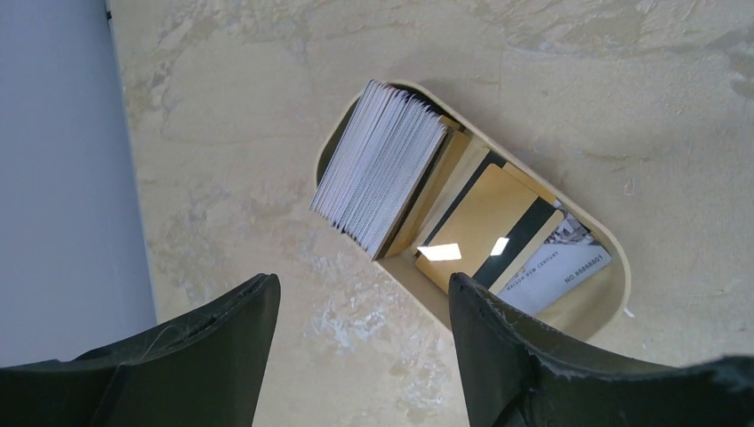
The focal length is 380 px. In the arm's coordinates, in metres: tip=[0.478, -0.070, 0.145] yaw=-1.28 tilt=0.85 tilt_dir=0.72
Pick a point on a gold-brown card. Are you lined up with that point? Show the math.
Gold-brown card: at (480, 227)
Where the gripper would land if it went straight down: (445, 243)
Offset right in the picture ≈ 0.023 m
Offset up in the picture ≈ 0.012 m
Picture right, in the arm's axes = (cos(yaw), sin(yaw)) = (cos(-1.28), sin(-1.28)) = (0.287, -0.958)
Picture up, in the arm's axes = (-sin(yaw), cos(yaw)) = (0.958, 0.287)
Move = offset right × picture right + offset up × picture up = 0.023 × (0.287, -0.958) + 0.012 × (0.958, 0.287) = (0.018, -0.019) m
Goal = tip + move = (0.478, -0.070) + (0.018, -0.019) = (0.496, -0.089) m
Distance to move = √(0.018² + (-0.019)²) = 0.026 m
Lined up (within 0.02 m)? 0.026 ≥ 0.02, so no
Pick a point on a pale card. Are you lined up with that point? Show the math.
Pale card: at (560, 267)
Where the gripper would land if it went straight down: (445, 243)
Offset right in the picture ≈ 0.071 m
Offset up in the picture ≈ -0.011 m
Picture right, in the arm's axes = (cos(yaw), sin(yaw)) = (cos(-1.28), sin(-1.28)) = (0.287, -0.958)
Picture up, in the arm's axes = (-sin(yaw), cos(yaw)) = (0.958, 0.287)
Move = offset right × picture right + offset up × picture up = 0.071 × (0.287, -0.958) + (-0.011) × (0.958, 0.287) = (0.010, -0.071) m
Goal = tip + move = (0.478, -0.070) + (0.010, -0.071) = (0.488, -0.141) m
Distance to move = √(0.010² + (-0.071)²) = 0.072 m
Lined up (within 0.02 m)? 0.072 ≥ 0.02, so no
